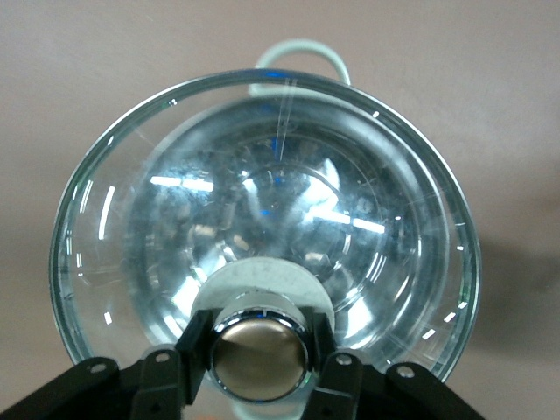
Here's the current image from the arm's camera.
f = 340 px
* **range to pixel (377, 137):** 0.183 meters
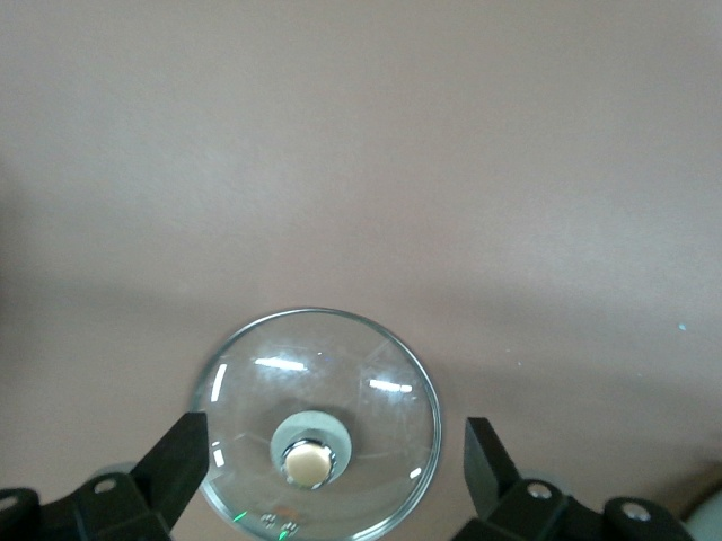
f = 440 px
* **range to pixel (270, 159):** 0.396 meters
